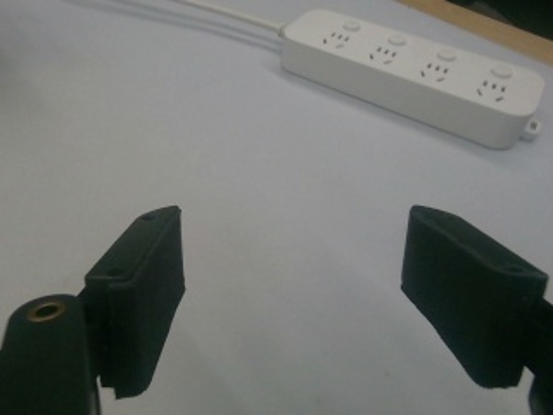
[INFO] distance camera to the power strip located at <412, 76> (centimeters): 28.3
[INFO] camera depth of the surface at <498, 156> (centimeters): 27.9
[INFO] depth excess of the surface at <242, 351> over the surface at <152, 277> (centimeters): 10.6
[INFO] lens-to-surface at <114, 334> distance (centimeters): 6.6
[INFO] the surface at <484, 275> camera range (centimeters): 7.5
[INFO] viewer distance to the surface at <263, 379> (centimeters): 17.2
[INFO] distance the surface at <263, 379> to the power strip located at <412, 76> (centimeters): 23.3
